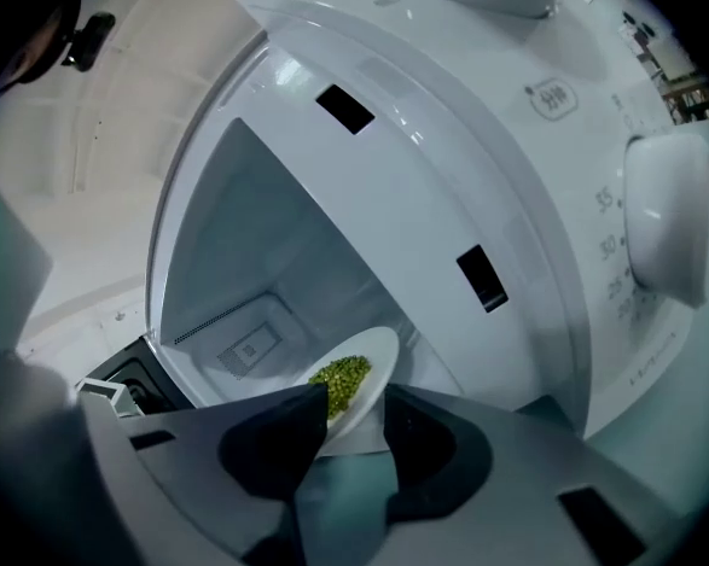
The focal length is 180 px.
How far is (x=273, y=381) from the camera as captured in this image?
0.282 m

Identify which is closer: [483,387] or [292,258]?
[483,387]

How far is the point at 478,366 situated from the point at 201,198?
170 mm

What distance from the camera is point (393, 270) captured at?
2.53 inches

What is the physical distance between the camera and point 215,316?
9.98 inches

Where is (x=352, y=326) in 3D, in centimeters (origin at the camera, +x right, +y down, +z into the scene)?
(-0.5, 9.2, 37.7)

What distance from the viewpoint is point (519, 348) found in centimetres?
5.8

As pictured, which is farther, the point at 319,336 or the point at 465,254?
the point at 319,336

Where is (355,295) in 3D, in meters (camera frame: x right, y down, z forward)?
(0.003, 0.025, 0.377)

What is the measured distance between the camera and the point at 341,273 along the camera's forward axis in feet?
1.219

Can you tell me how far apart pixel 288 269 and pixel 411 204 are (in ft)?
1.192

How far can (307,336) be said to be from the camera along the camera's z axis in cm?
40.3

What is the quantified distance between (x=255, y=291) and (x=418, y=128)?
0.370 metres

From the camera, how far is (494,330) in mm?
60

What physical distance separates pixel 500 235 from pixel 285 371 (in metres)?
0.365

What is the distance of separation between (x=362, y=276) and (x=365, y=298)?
0.046 meters

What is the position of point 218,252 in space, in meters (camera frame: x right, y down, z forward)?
(-0.127, -0.029, 0.146)

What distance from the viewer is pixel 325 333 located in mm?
412

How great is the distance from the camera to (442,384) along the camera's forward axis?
9.4 cm

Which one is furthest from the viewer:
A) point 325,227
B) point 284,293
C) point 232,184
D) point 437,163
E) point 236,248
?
point 284,293

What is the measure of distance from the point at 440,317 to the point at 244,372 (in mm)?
329

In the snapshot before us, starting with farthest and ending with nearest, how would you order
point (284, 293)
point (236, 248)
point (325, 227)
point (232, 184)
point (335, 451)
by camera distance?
1. point (284, 293)
2. point (325, 227)
3. point (236, 248)
4. point (335, 451)
5. point (232, 184)

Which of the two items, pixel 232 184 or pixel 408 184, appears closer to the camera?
pixel 408 184
